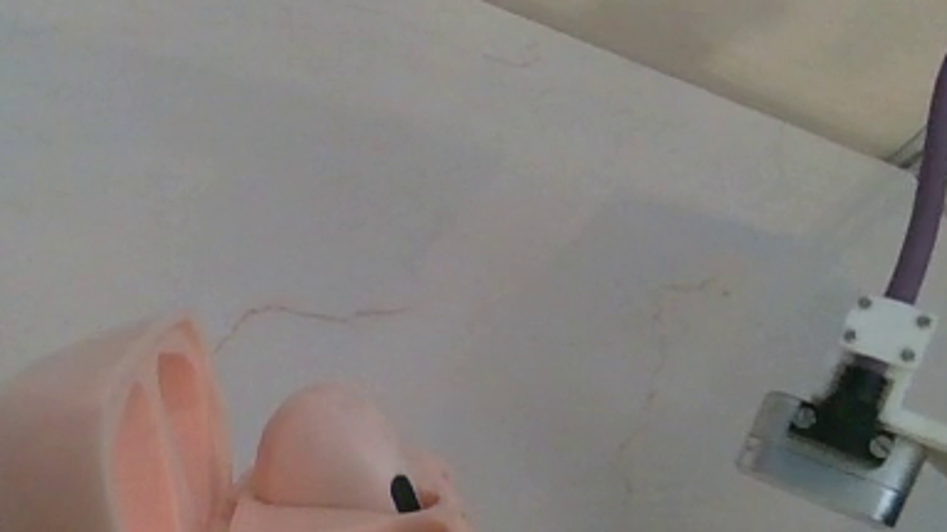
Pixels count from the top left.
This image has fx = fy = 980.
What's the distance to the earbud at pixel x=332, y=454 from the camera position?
8.2 cm.
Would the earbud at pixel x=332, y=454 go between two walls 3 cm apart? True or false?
true
